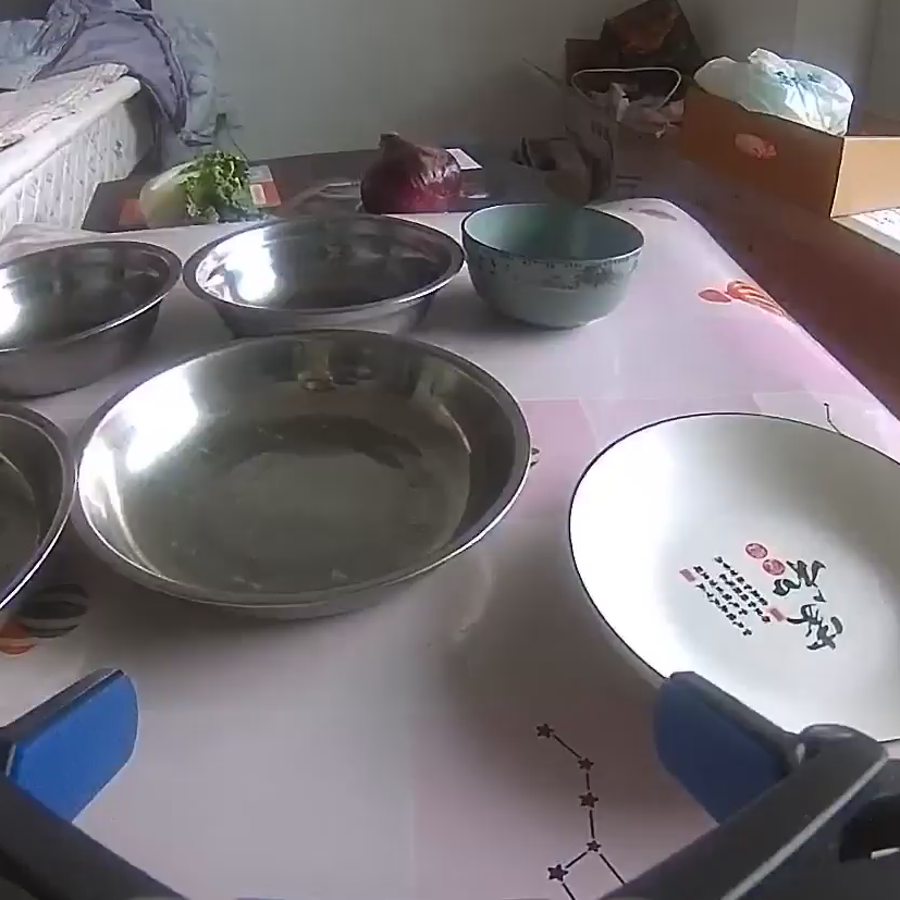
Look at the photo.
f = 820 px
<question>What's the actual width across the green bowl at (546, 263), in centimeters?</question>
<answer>10.1 centimeters</answer>
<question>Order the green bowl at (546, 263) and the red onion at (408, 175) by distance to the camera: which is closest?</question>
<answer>The green bowl</answer>
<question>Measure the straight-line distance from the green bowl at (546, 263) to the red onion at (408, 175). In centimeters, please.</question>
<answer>35.7 centimeters</answer>
